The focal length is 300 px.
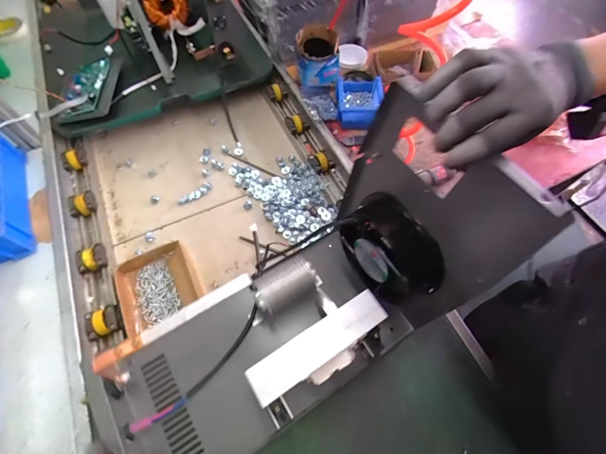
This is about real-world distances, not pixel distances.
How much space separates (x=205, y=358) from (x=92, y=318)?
253 millimetres

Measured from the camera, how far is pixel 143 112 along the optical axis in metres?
0.82

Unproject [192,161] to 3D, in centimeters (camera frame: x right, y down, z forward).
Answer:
(-30.1, -17.9, 83.3)

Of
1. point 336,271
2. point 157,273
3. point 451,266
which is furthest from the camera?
point 157,273

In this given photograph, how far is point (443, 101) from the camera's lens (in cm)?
26.0

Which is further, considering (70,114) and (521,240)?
(70,114)

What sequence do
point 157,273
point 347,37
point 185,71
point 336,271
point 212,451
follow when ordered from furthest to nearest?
point 347,37 → point 185,71 → point 157,273 → point 336,271 → point 212,451

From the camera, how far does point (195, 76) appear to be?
2.905 ft

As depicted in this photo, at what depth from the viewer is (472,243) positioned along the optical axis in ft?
1.62

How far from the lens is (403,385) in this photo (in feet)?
1.62

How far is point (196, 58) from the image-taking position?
0.87 m

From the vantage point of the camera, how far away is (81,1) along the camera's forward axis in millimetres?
960

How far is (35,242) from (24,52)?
784 millimetres

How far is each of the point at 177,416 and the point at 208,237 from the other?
38.0 cm

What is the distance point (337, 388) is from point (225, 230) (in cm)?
43.0

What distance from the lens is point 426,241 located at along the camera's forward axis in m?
0.40

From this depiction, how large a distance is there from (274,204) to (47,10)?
1.15 meters

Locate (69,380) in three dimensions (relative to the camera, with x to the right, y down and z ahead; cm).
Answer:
(-39.7, 26.1, 51.8)

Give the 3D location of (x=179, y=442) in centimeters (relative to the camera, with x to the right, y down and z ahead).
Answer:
(-18.1, 31.5, 44.6)

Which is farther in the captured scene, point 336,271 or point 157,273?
point 157,273

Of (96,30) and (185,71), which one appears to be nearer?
(185,71)

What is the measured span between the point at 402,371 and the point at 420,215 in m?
0.26

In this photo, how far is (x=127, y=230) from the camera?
2.403ft
